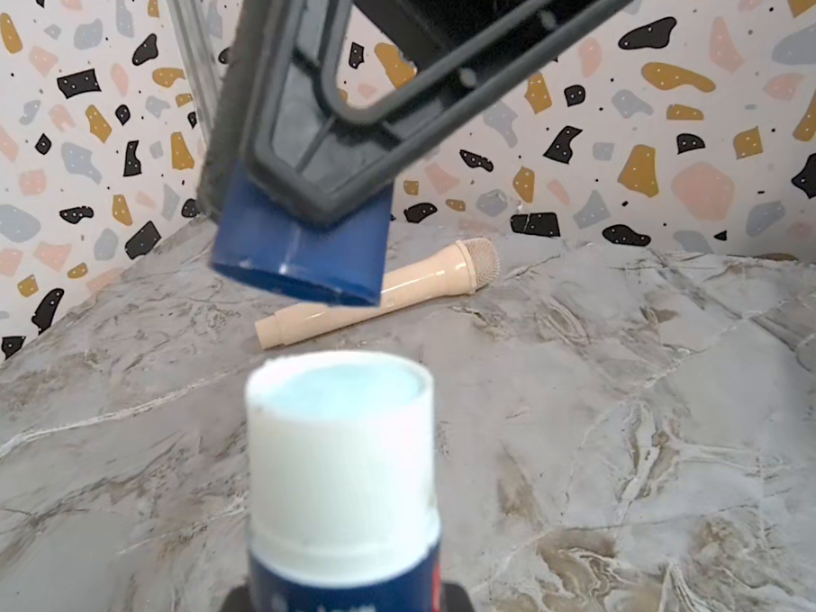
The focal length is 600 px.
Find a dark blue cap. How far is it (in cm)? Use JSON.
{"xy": [297, 260], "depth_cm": 8.6}
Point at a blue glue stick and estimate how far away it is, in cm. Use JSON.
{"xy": [340, 409], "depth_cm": 7.0}
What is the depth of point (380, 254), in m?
0.092
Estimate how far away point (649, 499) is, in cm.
37.8
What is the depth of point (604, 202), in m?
0.677
